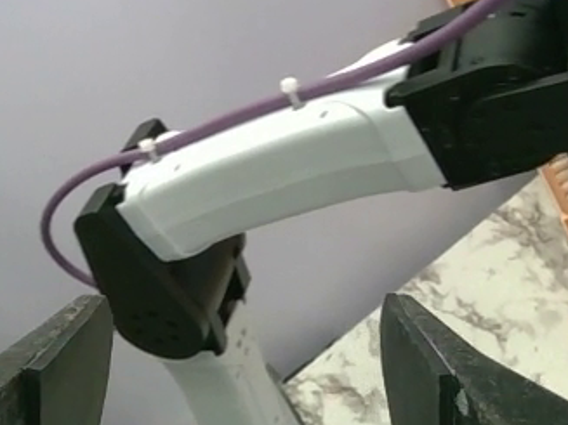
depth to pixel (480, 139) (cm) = 31.7
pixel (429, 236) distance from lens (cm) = 98.2
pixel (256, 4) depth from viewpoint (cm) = 81.5
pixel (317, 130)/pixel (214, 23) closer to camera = pixel (317, 130)
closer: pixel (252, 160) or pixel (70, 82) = pixel (252, 160)
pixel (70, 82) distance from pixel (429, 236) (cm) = 48.7
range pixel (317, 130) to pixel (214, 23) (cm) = 49.5
